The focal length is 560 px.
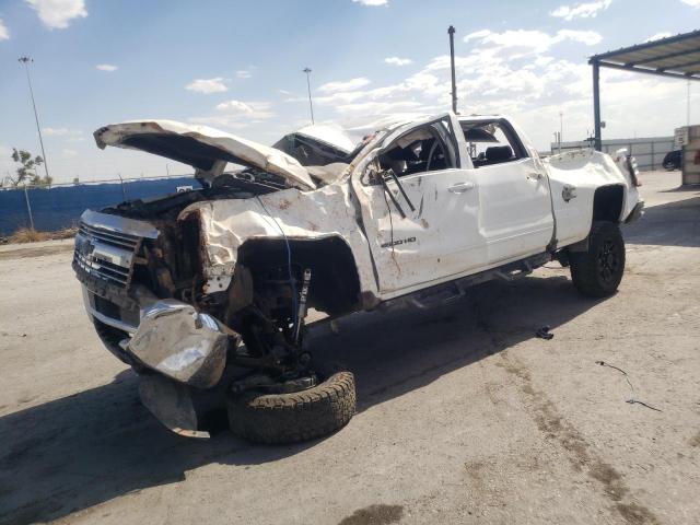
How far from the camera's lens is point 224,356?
332 cm

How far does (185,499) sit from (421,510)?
1308 millimetres

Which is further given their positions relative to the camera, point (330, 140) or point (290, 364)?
point (330, 140)

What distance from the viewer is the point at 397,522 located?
2693 millimetres

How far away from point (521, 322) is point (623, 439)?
2.60 meters

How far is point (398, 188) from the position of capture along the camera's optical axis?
4.31 metres

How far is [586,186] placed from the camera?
5.95 metres

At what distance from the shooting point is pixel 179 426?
10.8 feet

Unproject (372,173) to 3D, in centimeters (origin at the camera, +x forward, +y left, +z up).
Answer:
(428, -17, 68)

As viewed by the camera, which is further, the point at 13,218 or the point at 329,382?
the point at 13,218

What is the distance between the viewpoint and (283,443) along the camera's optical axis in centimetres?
362

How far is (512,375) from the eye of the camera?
4.39 meters

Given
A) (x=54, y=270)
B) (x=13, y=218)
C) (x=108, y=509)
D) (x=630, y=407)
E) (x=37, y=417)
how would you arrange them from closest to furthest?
(x=108, y=509)
(x=630, y=407)
(x=37, y=417)
(x=54, y=270)
(x=13, y=218)

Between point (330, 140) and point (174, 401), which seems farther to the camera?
point (330, 140)

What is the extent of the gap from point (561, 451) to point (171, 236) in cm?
262

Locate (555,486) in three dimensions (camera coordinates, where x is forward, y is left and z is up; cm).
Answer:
(285, -104, -114)

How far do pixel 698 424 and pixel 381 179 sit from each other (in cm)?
260

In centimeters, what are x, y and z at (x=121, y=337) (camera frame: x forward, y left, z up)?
(416, 169, -56)

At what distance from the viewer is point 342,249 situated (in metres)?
4.05

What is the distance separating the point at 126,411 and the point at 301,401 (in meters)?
1.70

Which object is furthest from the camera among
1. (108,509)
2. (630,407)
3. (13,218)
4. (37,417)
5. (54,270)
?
(13,218)

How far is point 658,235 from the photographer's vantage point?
1022 centimetres

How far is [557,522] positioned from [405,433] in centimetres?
119
